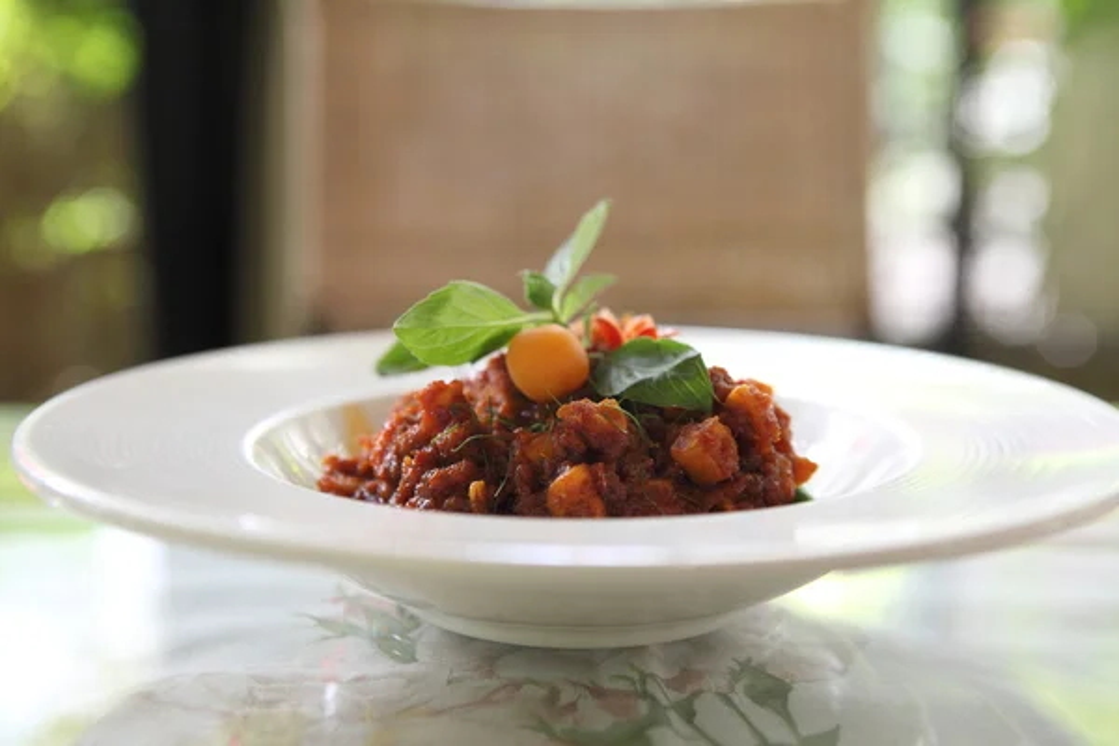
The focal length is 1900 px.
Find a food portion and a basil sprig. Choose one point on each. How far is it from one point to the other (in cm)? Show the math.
Food portion: at (566, 413), depth ≈ 43.3 cm
Basil sprig: at (552, 301), depth ≈ 47.0 cm
Difference in the image plane ≈ 2.7 cm
Depth difference = 47.0 − 43.3 = 3.7 cm
Straight-line distance = √(difference in the image plane² + depth difference²) = √(2.7² + 3.7²) = 4.6 cm
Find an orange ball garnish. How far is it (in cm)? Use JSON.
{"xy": [547, 362], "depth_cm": 45.3}
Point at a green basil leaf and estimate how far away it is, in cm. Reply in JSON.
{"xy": [461, 323], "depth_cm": 45.0}
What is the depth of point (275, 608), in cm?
45.4
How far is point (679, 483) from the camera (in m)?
0.446
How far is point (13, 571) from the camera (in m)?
0.475
